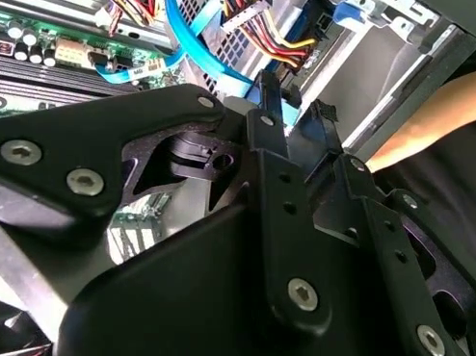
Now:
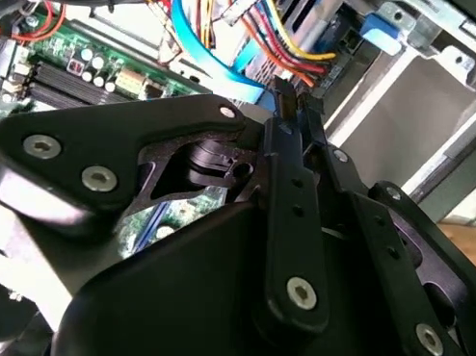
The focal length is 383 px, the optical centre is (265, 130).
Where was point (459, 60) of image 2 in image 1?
[403, 25]
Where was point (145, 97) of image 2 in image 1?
[90, 67]
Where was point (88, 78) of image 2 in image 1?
[22, 57]
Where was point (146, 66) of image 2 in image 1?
[82, 32]
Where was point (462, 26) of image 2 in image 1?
[411, 7]
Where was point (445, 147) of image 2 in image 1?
[392, 90]
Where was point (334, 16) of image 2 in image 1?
[307, 2]
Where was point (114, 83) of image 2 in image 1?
[53, 57]
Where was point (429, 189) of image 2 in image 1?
[381, 122]
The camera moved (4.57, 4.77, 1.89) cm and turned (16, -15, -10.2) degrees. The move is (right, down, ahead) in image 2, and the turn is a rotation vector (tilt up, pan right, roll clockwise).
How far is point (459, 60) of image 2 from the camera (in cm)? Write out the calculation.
Same point in image 1: (403, 25)
Lens distortion: small
Without the rotation = (403, 25) rotated by (-16, 15, 10.2) degrees = (534, 166)
Parallax in y = 166 − 60 = 106 px
Pixels from centre = 166 − 130 = 36 px
Depth = (focal length × move down − pixels from centre × move ahead) / parallax = (383 × 4.77 − 36 × 1.89) / 106 = (1826.91 − 68.04) / 106 = 1758.87 / 106 = 16.6 cm
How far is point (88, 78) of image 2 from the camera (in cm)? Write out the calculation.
Same point in image 1: (22, 57)
Lens distortion: small
Without the rotation = (22, 57) rotated by (-16, 15, 10.2) degrees = (154, 139)
Parallax in x = 154 − 88 = 66 px
Pixels from centre = 154 − 265 = -111 px
Depth = (focal length × move right − pixels from centre × move ahead) / parallax = (383 × 4.57 − (-111) × 1.89) / 66 = (1750.31 − (-209.79)) / 66 = 1960.1 / 66 = 29.7 cm
